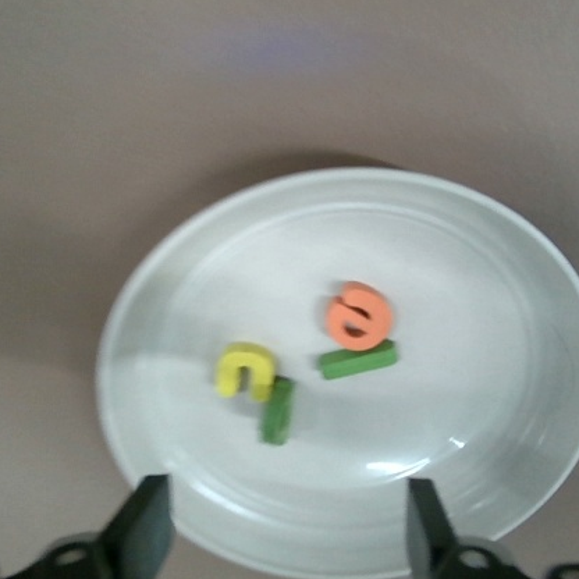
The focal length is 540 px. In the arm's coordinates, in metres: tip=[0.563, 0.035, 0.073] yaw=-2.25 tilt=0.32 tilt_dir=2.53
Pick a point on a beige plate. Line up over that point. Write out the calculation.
Beige plate: pixel (504, 290)
Going straight down, the gripper lands at: (296, 371)
Gap right in the image ≈ 0.082 m
Gap up in the image ≈ 0.038 m
Image right, in the arm's axes = (cos(yaw), sin(yaw)) = (cos(-2.25), sin(-2.25)) = (-0.628, -0.778)
Image up, in the arm's axes = (-sin(yaw), cos(yaw)) = (0.778, -0.628)
Move = gap right × image right + gap up × image up = 0.082 × (-0.628, -0.778) + 0.038 × (0.778, -0.628) = (-0.022, -0.088) m
Goal = tip + move = (0.563, 0.035) + (-0.022, -0.088) = (0.541, -0.053) m
Length of the move = √((-0.022)² + (-0.088)²) = 0.091 m
Lined up to begin with (within 0.02 m)? 0.091 ≥ 0.02, so no
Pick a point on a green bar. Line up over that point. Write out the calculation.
Green bar: pixel (359, 359)
Going straight down, the gripper lands at: (296, 371)
Gap right in the image ≈ 0.026 m
Gap up in the image ≈ 0.008 m
Image right, in the arm's axes = (cos(yaw), sin(yaw)) = (cos(-2.25), sin(-2.25)) = (-0.628, -0.778)
Image up, in the arm's axes = (-sin(yaw), cos(yaw)) = (0.778, -0.628)
Move = gap right × image right + gap up × image up = 0.026 × (-0.628, -0.778) + 0.008 × (0.778, -0.628) = (-0.010, -0.025) m
Goal = tip + move = (0.563, 0.035) + (-0.010, -0.025) = (0.553, 0.010) m
Length of the move = √((-0.010)² + (-0.025)²) = 0.027 m
Lined up to begin with (within 0.02 m)? 0.027 ≥ 0.02, so no
